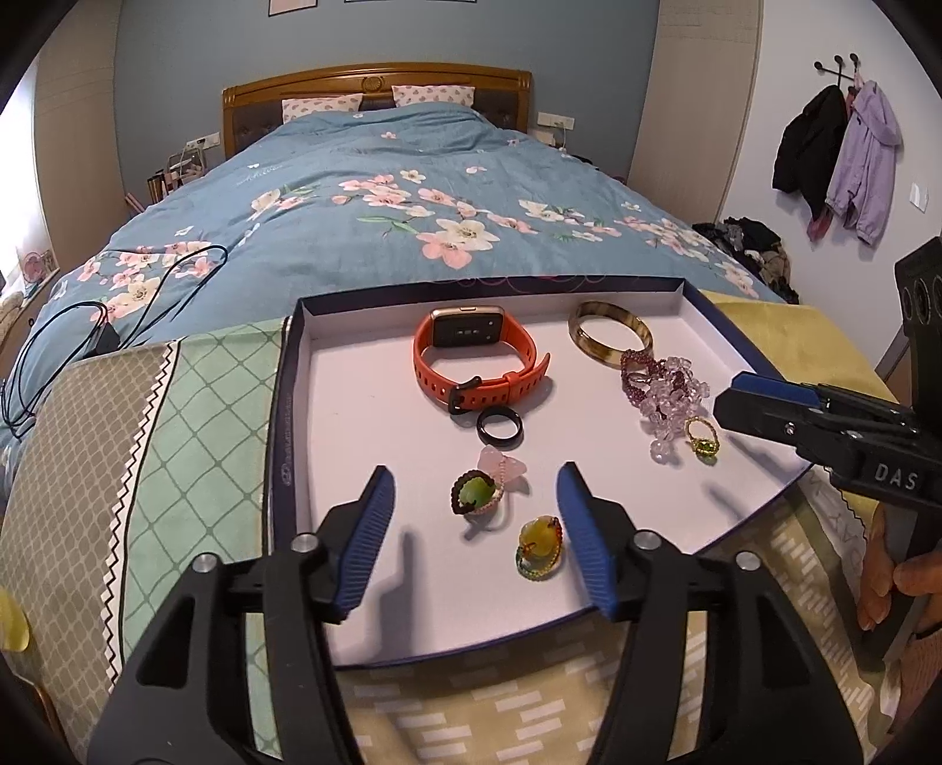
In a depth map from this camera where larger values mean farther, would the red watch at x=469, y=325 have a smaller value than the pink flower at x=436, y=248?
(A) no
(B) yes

(B) yes

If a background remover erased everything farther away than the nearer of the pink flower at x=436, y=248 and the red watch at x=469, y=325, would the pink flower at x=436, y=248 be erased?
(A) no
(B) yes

(B) yes

